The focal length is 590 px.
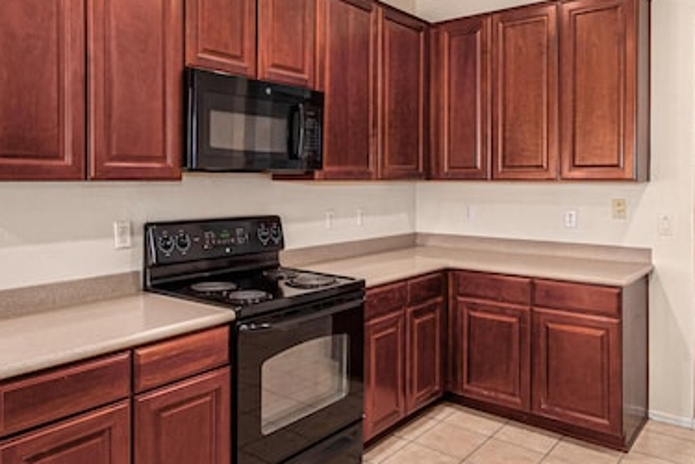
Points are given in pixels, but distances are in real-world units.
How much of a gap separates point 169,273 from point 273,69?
3.50 ft

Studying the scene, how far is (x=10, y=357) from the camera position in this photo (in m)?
1.76

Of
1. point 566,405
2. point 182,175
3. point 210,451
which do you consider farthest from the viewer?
point 566,405

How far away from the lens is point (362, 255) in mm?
3934

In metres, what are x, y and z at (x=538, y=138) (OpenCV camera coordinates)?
(1.14, -0.56, 3.40)

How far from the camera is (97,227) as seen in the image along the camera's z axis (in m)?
2.53

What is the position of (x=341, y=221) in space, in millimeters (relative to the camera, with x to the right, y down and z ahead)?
(-29, -74, 3788)

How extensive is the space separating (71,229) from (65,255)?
0.11 meters

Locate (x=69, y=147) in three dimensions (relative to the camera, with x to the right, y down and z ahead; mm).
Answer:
(-969, -301, 2093)

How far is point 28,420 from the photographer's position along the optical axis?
1767 millimetres

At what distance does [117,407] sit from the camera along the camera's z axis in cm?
197

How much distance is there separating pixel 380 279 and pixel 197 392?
1186 mm

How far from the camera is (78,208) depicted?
2.47m

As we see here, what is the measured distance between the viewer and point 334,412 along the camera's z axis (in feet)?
9.08

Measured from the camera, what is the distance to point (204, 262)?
9.38 feet

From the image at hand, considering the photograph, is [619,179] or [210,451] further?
[619,179]

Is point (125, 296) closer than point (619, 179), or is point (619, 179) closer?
point (125, 296)

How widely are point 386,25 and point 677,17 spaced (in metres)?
1.67

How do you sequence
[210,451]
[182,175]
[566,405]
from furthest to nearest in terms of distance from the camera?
[566,405] > [182,175] > [210,451]

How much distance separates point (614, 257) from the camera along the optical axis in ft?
11.5

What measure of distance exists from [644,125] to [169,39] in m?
2.55

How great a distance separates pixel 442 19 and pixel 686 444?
309 centimetres

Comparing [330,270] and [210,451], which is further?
[330,270]
